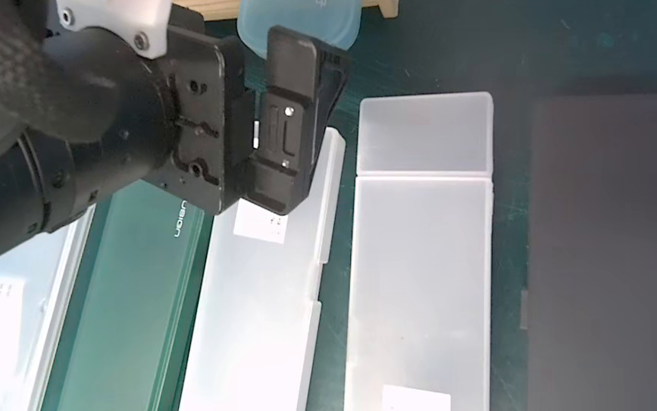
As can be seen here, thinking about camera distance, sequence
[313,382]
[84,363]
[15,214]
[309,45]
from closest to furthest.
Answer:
1. [15,214]
2. [309,45]
3. [313,382]
4. [84,363]

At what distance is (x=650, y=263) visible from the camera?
246 millimetres

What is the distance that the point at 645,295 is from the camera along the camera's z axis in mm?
246

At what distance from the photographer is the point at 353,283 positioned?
0.930 ft

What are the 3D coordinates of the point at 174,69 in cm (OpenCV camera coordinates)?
(-5.8, -4.7, 18.4)

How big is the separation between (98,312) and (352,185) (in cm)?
18.5

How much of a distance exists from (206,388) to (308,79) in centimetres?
19.3

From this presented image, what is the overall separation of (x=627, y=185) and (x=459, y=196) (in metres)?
0.074

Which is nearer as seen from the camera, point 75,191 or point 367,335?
point 75,191

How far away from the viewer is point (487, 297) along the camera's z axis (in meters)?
0.265

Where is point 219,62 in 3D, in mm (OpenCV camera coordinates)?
(-39, -47, 176)

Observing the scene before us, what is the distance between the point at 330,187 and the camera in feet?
0.980

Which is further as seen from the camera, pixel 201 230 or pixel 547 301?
pixel 201 230

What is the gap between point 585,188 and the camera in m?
0.258

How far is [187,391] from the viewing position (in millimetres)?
304

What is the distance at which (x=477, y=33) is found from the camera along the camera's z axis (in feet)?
1.009

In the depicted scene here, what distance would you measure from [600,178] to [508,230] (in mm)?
50

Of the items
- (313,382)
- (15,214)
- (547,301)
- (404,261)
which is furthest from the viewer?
(313,382)

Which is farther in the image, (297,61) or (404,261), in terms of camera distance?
(404,261)

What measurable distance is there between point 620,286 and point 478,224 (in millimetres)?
66

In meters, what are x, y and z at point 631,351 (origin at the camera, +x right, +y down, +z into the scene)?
(0.134, 0.061, 0.243)

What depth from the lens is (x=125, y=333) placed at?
0.319 meters

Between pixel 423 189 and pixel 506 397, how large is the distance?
108 millimetres
